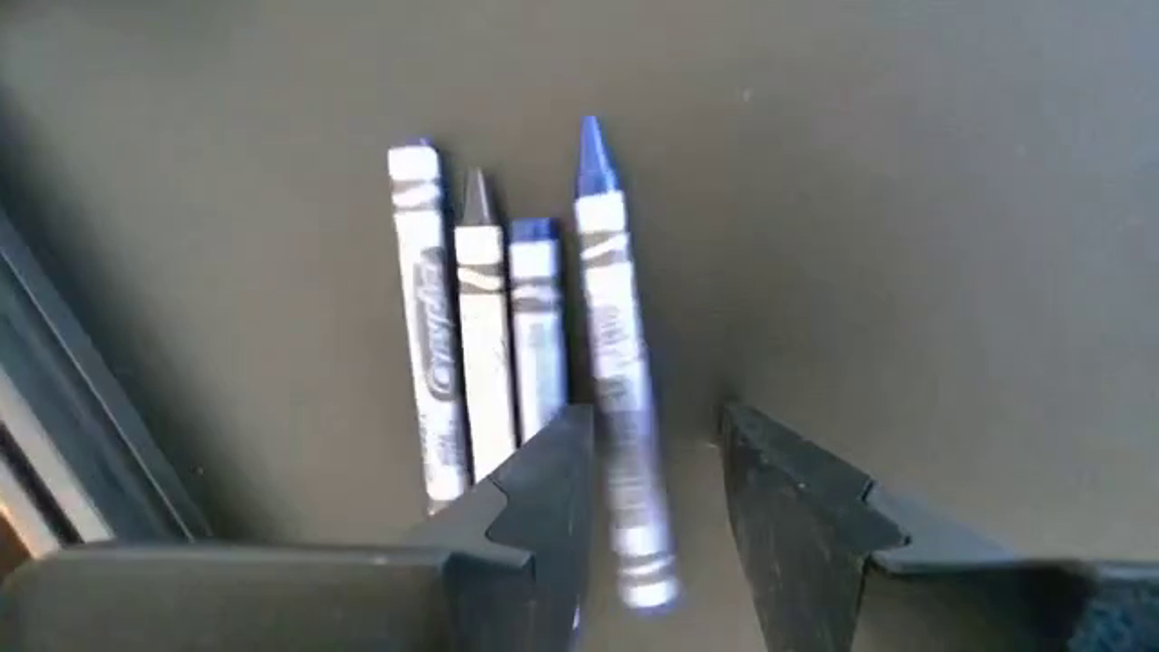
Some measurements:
Input: If the robot must leave behind whichever item appears nearer the top of the photo, which of the outermost grey crayon seen at 411,160 or the outermost blue crayon seen at 641,533 does it take?
(a) the outermost blue crayon
(b) the outermost grey crayon
Output: (a)
Input: If the robot finishes with the outermost grey crayon seen at 411,160 and moves on to the outermost blue crayon seen at 641,533, is its sideways motion in the image to the left or right?
(a) right
(b) left
Output: (a)
Input: Placing cropped thumbnails of the outermost grey crayon seen at 411,160 and the outermost blue crayon seen at 641,533 side by side in their original left-to-right order, which would be at the left end, the outermost blue crayon seen at 641,533 or the outermost grey crayon seen at 411,160?
(a) the outermost blue crayon
(b) the outermost grey crayon
Output: (b)
Input: If the photo is rotated 90 degrees clockwise, which ends up farther left: the outermost grey crayon seen at 411,160 or the outermost blue crayon seen at 641,533?
(a) the outermost grey crayon
(b) the outermost blue crayon
Output: (b)
